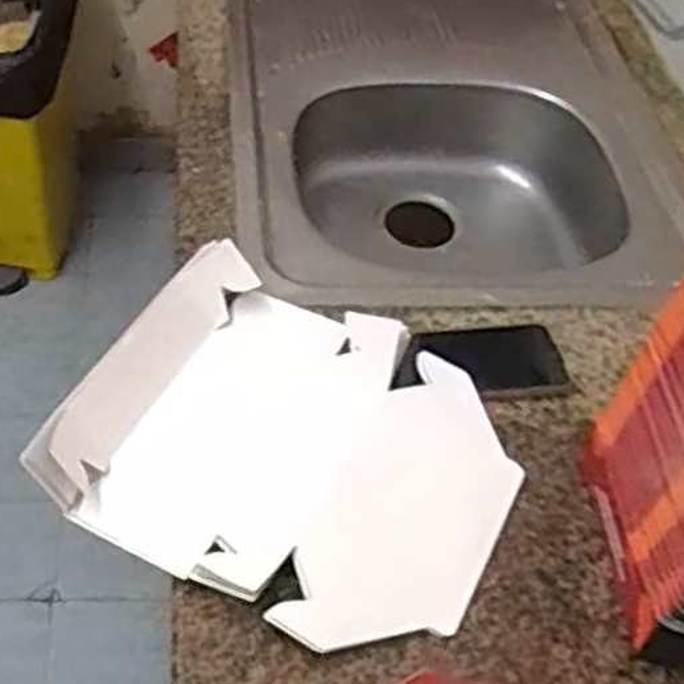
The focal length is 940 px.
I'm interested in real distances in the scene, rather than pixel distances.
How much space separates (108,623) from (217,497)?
0.879 meters

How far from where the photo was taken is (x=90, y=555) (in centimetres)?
154.9

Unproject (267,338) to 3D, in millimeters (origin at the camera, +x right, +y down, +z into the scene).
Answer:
(-69, -3, 842)

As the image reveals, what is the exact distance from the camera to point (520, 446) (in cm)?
81.4

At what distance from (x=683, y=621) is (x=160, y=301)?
1.544 ft

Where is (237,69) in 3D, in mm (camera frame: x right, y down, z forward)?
(-130, -331, 1140)

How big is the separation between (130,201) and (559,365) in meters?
1.457

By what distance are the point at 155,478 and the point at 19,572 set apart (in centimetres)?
92.1

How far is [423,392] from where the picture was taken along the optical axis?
81.6 cm

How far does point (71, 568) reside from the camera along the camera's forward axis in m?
1.537

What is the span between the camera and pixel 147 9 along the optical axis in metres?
1.962

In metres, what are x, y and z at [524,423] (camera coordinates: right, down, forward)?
(0.151, 0.069, 0.834)

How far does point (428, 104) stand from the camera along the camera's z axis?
118.7 centimetres

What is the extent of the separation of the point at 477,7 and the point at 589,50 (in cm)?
15.7

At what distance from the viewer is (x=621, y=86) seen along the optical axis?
1189 millimetres

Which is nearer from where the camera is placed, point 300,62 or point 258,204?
point 258,204

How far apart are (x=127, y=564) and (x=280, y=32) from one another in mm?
889

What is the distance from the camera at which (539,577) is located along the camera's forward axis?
2.422ft

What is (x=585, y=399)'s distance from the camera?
2.816 ft
